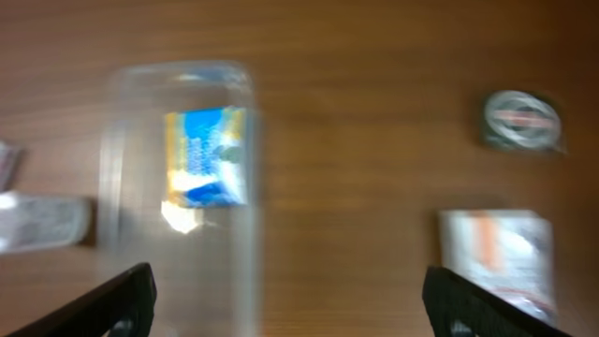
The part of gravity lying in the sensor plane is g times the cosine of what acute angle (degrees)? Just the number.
80
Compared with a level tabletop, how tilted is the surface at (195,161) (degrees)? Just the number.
6
